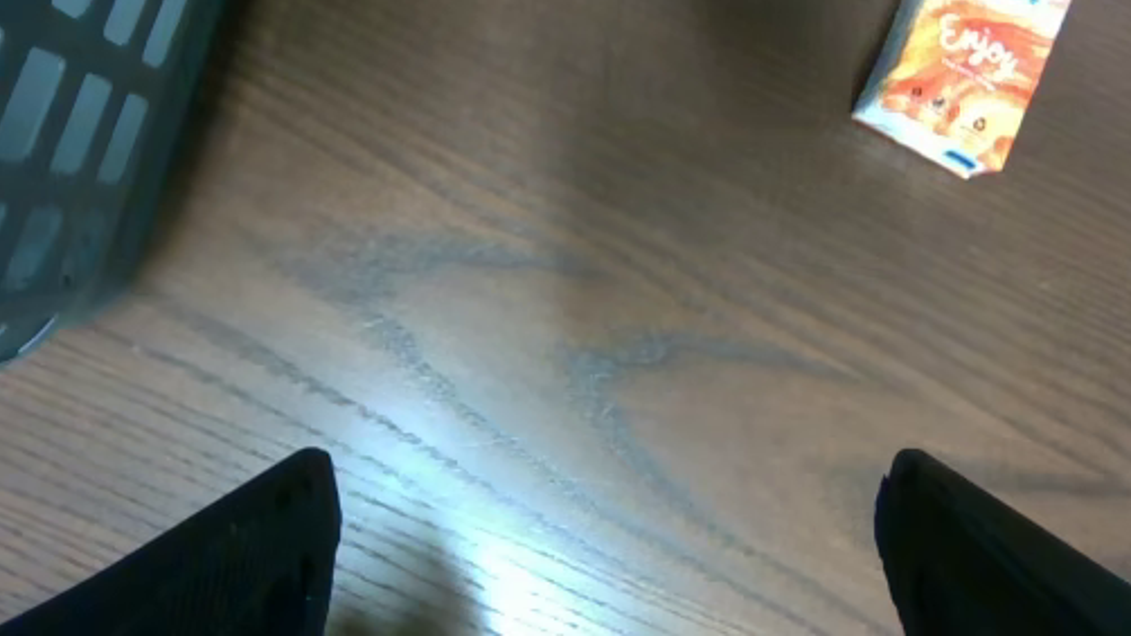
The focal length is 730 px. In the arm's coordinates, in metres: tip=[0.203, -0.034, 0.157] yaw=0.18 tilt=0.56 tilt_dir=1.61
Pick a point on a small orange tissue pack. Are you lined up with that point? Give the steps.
Small orange tissue pack: at (951, 84)
Spot straight below the gripper: (561, 370)
Offset right in the picture ≈ 0.130 m
Offset up in the picture ≈ 0.099 m
Picture right, in the arm's axes = (cos(yaw), sin(yaw)) = (cos(0.18), sin(0.18)) = (0.984, 0.179)
Picture up, in the arm's axes = (-sin(yaw), cos(yaw)) = (-0.179, 0.984)
Move = offset right * picture right + offset up * picture up = 0.130 * (0.984, 0.179) + 0.099 * (-0.179, 0.984) = (0.110, 0.121) m
Target = tip + move = (0.203, -0.034) + (0.110, 0.121) = (0.313, 0.087) m
Distance to move = sqrt(0.110^2 + 0.121^2) = 0.164 m
Lined up (within 0.02 m)? 0.164 >= 0.02, so no
